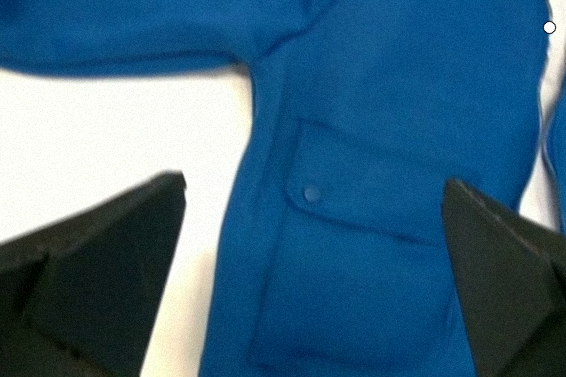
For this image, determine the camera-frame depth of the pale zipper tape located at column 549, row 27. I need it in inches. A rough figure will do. 18 in.
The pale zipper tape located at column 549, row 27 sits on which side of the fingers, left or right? Right.
